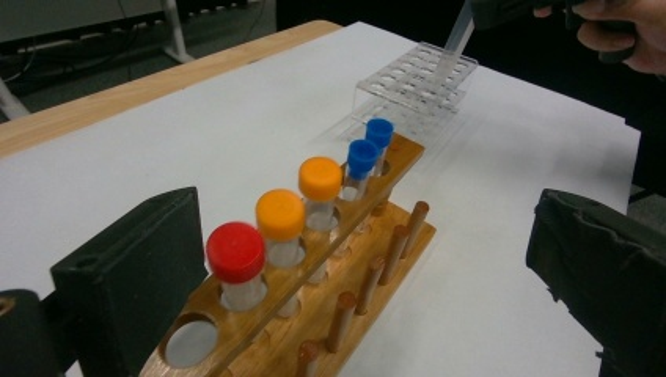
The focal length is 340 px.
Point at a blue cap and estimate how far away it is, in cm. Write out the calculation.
Position in the image: (363, 153)
Opposite edges: (362, 140), (362, 178)
Span in pixels = 178 − 140 = 38 px
True span ≈ 2.1 cm
Depth = focal length × true span ÷ span in pixels = 340 × 2.1 ÷ 38 = 18.8 cm
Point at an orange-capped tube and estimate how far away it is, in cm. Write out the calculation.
Position in the image: (319, 172)
Opposite edges: (303, 193), (338, 193)
Span in pixels = 338 − 303 = 35 px
True span ≈ 1.6 cm
Depth = focal length × true span ÷ span in pixels = 340 × 1.6 ÷ 35 = 15.5 cm
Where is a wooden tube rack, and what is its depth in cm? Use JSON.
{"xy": [269, 351], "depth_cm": 20.7}
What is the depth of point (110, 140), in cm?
35.5
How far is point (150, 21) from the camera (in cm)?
196.9
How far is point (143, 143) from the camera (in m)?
0.357
